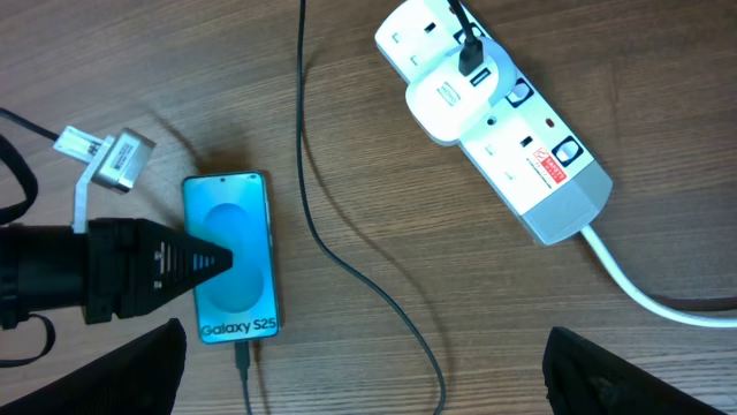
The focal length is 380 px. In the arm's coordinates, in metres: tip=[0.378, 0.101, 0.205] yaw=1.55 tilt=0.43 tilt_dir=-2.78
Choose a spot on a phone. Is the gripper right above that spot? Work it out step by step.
Phone: at (226, 202)
Going straight down, the gripper lands at: (410, 241)
Offset right in the image ≈ -0.157 m
Offset up in the image ≈ 0.031 m
Image right, in the arm's axes = (cos(yaw), sin(yaw)) = (cos(1.55), sin(1.55)) = (0.021, 1.000)
Image up, in the arm's axes = (-sin(yaw), cos(yaw)) = (-1.000, 0.021)
Move = offset right * image right + offset up * image up = -0.157 * (0.021, 1.000) + 0.031 * (-1.000, 0.021) = (-0.034, -0.156) m
New position = tip + move = (0.378, 0.101) + (-0.034, -0.156) = (0.344, -0.055) m
Length of the move = sqrt((-0.034)^2 + (-0.156)^2) = 0.160 m
Lined up (within 0.02 m)? 0.160 >= 0.02, so no
